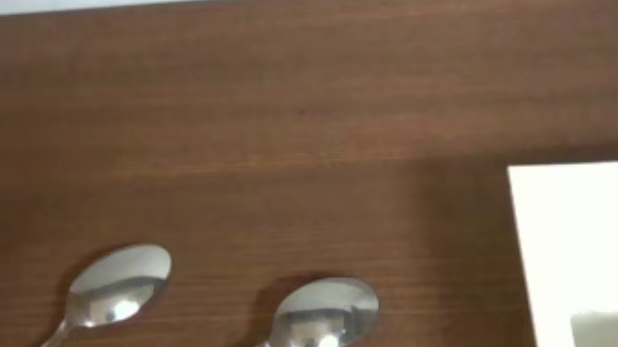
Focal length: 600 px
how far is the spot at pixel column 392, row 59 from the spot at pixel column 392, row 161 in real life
0.083 metres.
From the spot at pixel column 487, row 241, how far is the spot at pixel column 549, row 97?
0.119 metres.
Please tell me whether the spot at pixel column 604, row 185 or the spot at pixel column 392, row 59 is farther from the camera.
The spot at pixel column 392, row 59.
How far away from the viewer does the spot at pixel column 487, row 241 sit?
0.352 metres.
